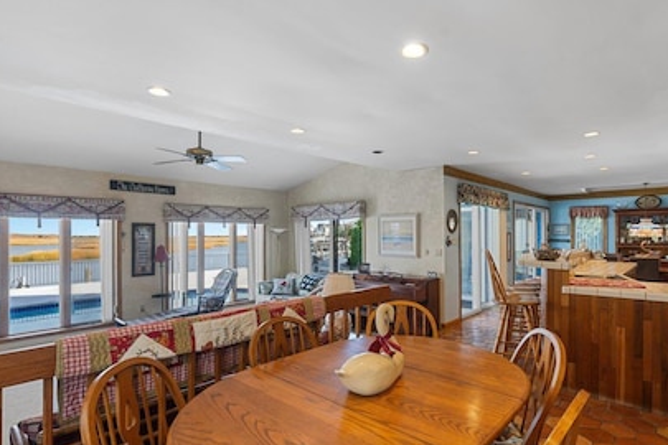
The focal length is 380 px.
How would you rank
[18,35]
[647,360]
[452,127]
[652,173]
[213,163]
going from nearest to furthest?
[18,35]
[647,360]
[452,127]
[213,163]
[652,173]

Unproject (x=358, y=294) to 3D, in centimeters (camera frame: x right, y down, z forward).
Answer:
(20, 55, 287)

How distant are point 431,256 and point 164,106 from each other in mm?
4026

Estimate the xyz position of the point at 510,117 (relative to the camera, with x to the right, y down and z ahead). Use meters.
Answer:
(1.53, -0.89, 3.19)

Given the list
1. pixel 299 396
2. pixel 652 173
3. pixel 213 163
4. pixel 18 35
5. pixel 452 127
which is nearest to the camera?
pixel 299 396

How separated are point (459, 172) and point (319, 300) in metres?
4.05

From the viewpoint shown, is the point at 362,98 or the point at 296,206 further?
the point at 296,206

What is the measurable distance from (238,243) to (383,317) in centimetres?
636

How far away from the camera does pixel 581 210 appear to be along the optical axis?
8.89 metres

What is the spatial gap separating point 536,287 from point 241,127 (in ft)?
12.3

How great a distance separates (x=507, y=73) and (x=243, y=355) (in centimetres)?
234

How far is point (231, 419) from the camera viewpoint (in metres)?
1.22

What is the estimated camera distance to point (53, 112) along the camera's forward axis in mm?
4451

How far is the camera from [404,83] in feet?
8.26

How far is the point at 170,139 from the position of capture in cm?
546

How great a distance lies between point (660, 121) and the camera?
314cm

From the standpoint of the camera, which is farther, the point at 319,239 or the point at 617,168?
the point at 319,239

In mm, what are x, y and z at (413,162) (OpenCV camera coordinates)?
(1140, -838, 5311)

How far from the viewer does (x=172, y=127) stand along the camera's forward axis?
16.9 ft

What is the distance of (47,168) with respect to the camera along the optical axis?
5722 mm

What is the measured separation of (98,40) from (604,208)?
10064 mm

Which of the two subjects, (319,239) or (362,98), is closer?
(362,98)

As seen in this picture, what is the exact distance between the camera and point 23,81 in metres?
2.78
